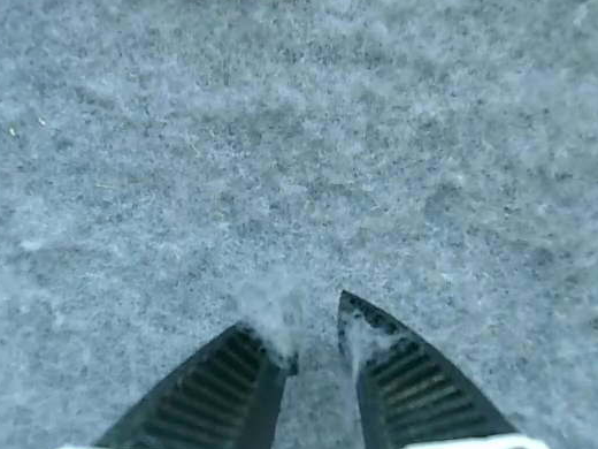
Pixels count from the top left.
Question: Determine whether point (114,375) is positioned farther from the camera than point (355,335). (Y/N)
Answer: Y

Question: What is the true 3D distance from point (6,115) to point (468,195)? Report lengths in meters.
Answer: approx. 0.126 m

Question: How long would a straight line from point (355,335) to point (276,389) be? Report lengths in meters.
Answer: approx. 0.020 m

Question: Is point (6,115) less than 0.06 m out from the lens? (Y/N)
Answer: N

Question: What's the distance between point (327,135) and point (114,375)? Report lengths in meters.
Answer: approx. 0.084 m

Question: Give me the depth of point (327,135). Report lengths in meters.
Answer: approx. 0.136 m

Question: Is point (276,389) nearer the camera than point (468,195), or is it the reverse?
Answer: point (276,389)

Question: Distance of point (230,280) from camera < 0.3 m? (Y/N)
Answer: Y

